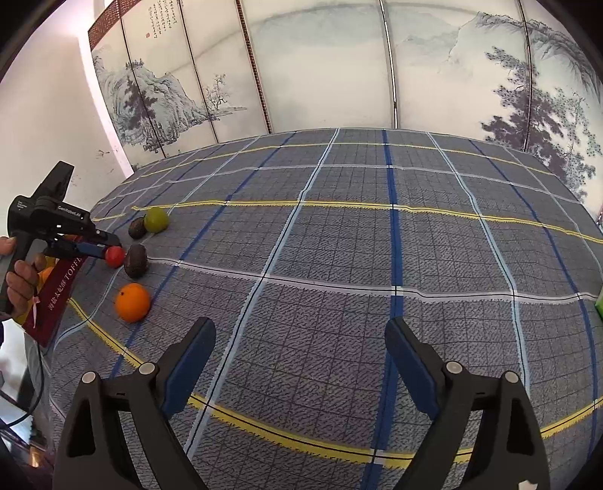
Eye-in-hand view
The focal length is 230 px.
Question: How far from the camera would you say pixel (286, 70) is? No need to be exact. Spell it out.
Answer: sixty-four centimetres

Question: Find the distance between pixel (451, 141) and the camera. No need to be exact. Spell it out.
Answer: thirty-six centimetres

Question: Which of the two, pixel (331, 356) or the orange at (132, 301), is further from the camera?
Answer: the orange at (132, 301)

